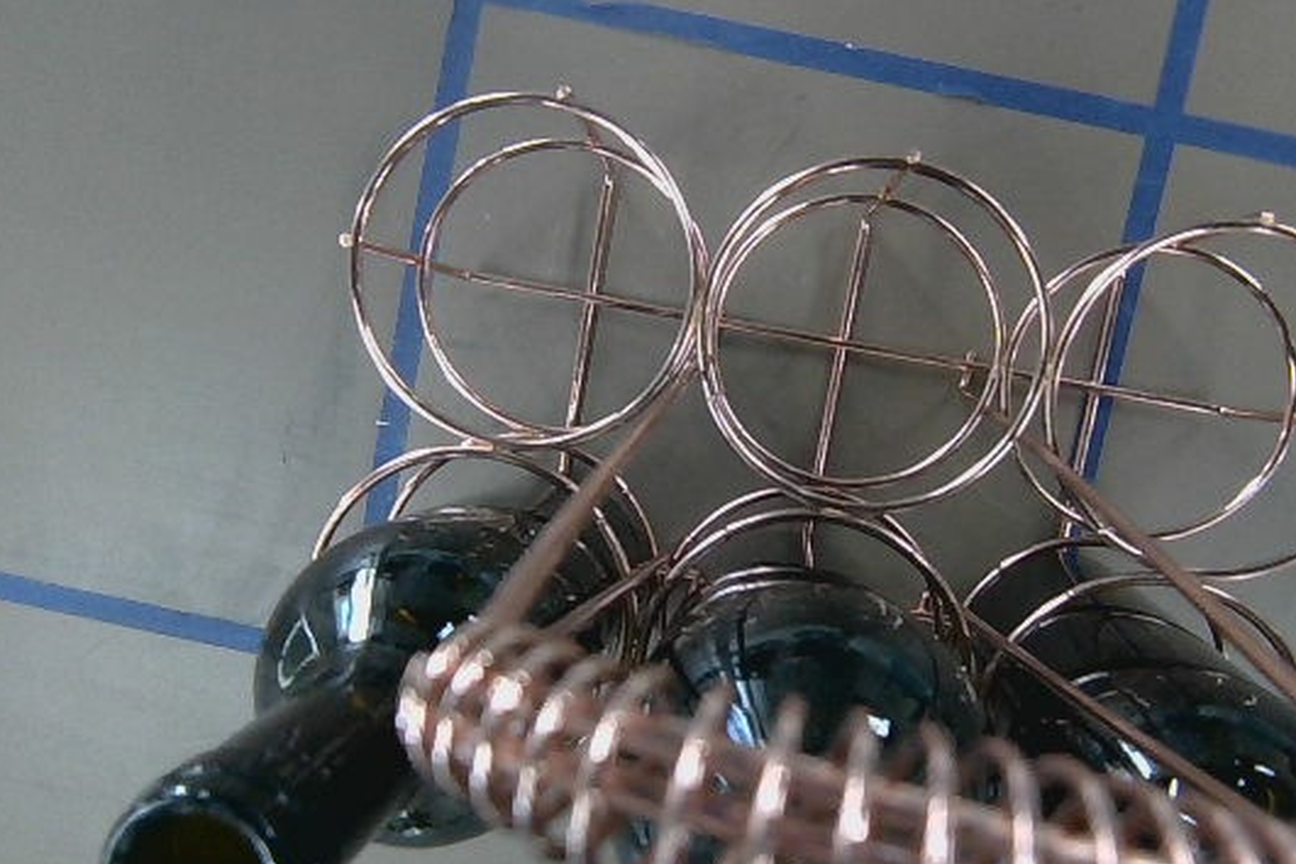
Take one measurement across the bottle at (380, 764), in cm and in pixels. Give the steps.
Actual size: about 5.9 cm
Edges: (254, 672), (473, 831)
Size in pixels = sqrt((473 - 254)^2 + (831 - 672)^2) = 271 px
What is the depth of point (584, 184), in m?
0.385
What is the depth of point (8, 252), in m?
0.396
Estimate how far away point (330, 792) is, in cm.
16.0
